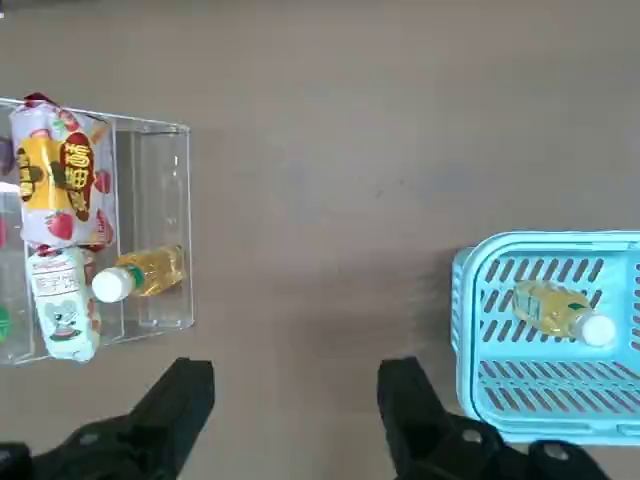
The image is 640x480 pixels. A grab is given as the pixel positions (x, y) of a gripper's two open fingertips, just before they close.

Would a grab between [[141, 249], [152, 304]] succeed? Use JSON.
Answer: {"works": false, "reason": "slips"}

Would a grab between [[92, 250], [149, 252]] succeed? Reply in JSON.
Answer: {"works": false, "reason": "misses"}

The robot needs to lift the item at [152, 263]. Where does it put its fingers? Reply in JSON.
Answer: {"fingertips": [[118, 253], [130, 307]]}

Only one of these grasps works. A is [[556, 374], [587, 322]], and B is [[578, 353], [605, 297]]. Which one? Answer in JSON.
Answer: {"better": "B", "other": "finger_hits_object"}

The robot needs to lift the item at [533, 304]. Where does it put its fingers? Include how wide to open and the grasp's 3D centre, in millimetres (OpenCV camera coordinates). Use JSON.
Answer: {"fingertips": [[570, 345], [595, 300]], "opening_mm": 60, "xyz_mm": [309, 94, 457]}

